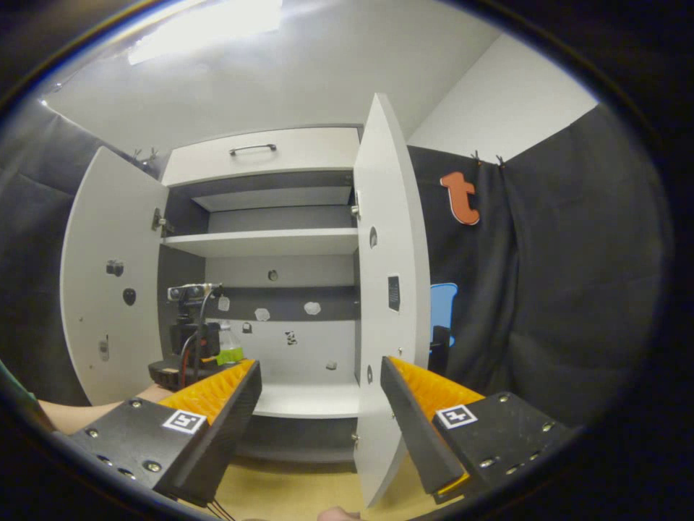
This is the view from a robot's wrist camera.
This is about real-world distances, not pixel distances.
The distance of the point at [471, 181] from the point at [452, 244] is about 40.4 cm.
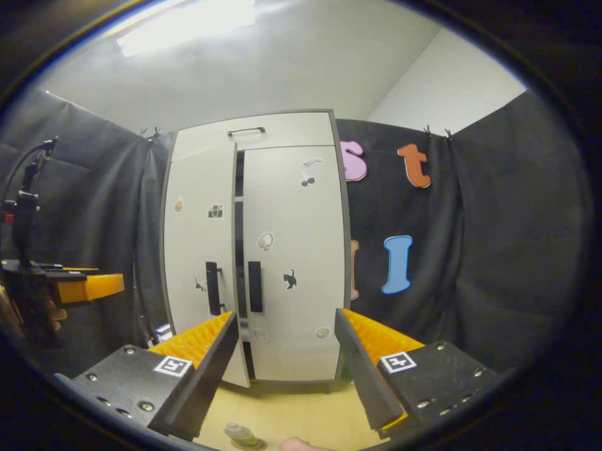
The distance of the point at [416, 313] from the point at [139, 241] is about 151.4 cm.
